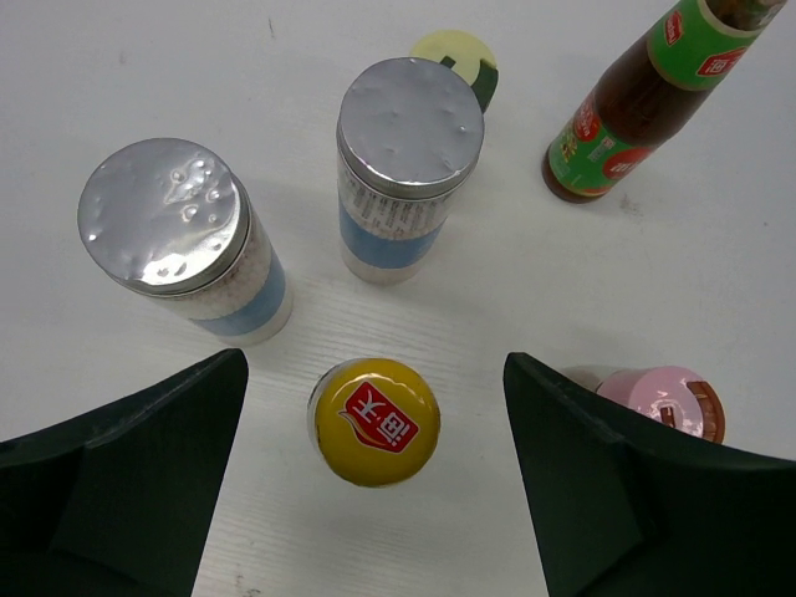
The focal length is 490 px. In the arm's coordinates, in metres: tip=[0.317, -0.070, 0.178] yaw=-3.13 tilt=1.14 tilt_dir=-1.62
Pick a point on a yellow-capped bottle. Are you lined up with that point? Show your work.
Yellow-capped bottle: pixel (372, 419)
Spot straight below the gripper: (374, 361)
Offset right in the image ≈ -0.002 m
Offset up in the image ≈ -0.018 m
Image right, in the arm's axes = (cos(yaw), sin(yaw)) = (cos(-3.13), sin(-3.13)) = (-1.000, -0.012)
Image up, in the arm's axes = (-sin(yaw), cos(yaw)) = (0.012, -1.000)
Move = offset right * image right + offset up * image up = -0.002 * (-1.000, -0.012) + (-0.018) * (0.012, -1.000) = (0.002, 0.018) m
Goal = tip + move = (0.317, -0.070) + (0.002, 0.018) = (0.319, -0.052) m
Distance to move = sqrt(0.002^2 + 0.018^2) = 0.018 m
Lined up (within 0.02 m)? 0.018 < 0.02, so yes
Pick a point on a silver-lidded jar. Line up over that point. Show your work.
Silver-lidded jar: pixel (162, 218)
Spot straight below the gripper: (374, 361)
Offset right in the image ≈ -0.072 m
Offset up in the image ≈ 0.051 m
Image right, in the arm's axes = (cos(yaw), sin(yaw)) = (cos(-3.13), sin(-3.13)) = (-1.000, -0.012)
Image up, in the arm's axes = (-sin(yaw), cos(yaw)) = (0.012, -1.000)
Move = offset right * image right + offset up * image up = -0.072 * (-1.000, -0.012) + 0.051 * (0.012, -1.000) = (0.073, -0.050) m
Goal = tip + move = (0.317, -0.070) + (0.073, -0.050) = (0.390, -0.120) m
Distance to move = sqrt(0.073^2 + (-0.050)^2) = 0.088 m
Lined up already (within 0.02 m)? 0.088 >= 0.02, so no
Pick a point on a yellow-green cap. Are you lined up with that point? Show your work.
Yellow-green cap: pixel (455, 57)
Spot straight below the gripper: (374, 361)
Offset right in the image ≈ 0.043 m
Offset up in the image ≈ 0.162 m
Image right, in the arm's axes = (cos(yaw), sin(yaw)) = (cos(-3.13), sin(-3.13)) = (-1.000, -0.012)
Image up, in the arm's axes = (-sin(yaw), cos(yaw)) = (0.012, -1.000)
Move = offset right * image right + offset up * image up = 0.043 * (-1.000, -0.012) + 0.162 * (0.012, -1.000) = (-0.041, -0.163) m
Goal = tip + move = (0.317, -0.070) + (-0.041, -0.163) = (0.276, -0.233) m
Distance to move = sqrt((-0.041)^2 + (-0.163)^2) = 0.168 m
Lined up (within 0.02 m)? 0.168 >= 0.02, so no
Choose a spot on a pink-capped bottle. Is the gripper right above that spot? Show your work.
Pink-capped bottle: pixel (666, 401)
Spot straight below the gripper: (374, 361)
Offset right in the image ≈ 0.134 m
Offset up in the image ≈ -0.008 m
Image right, in the arm's axes = (cos(yaw), sin(yaw)) = (cos(-3.13), sin(-3.13)) = (-1.000, -0.012)
Image up, in the arm's axes = (-sin(yaw), cos(yaw)) = (0.012, -1.000)
Move = offset right * image right + offset up * image up = 0.134 * (-1.000, -0.012) + (-0.008) * (0.012, -1.000) = (-0.134, 0.006) m
Goal = tip + move = (0.317, -0.070) + (-0.134, 0.006) = (0.183, -0.064) m
Distance to move = sqrt((-0.134)^2 + 0.006^2) = 0.134 m
Lined up (within 0.02 m)? 0.134 >= 0.02, so no
